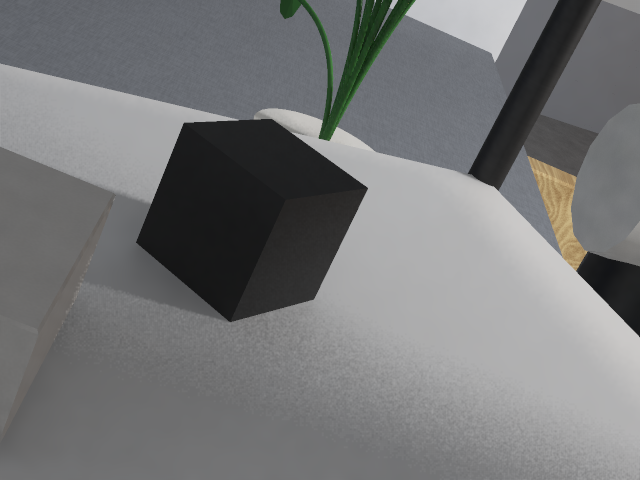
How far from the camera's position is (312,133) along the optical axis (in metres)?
0.807

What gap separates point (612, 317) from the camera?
0.511 meters

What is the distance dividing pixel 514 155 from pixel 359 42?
0.636 feet

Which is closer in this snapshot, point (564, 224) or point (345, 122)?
point (345, 122)

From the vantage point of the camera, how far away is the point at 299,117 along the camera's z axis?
0.826m

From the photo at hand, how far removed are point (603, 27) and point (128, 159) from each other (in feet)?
13.603

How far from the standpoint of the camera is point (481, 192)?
0.587 m

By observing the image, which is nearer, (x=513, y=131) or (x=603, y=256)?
(x=513, y=131)

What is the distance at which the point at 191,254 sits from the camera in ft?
1.226

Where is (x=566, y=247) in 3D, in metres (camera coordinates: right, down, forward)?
(0.382, 0.012, 1.759)

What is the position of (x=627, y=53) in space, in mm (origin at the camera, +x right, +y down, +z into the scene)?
(1201, -729, 4439)

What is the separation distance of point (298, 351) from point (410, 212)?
0.165 meters

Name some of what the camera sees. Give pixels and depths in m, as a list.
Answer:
- block (249, 215): 0.358 m

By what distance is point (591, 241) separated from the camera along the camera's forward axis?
70.2 cm

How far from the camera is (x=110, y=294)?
352 millimetres

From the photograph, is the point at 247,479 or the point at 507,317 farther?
the point at 507,317

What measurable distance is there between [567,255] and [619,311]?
107.5 cm

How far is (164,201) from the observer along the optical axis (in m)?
0.378
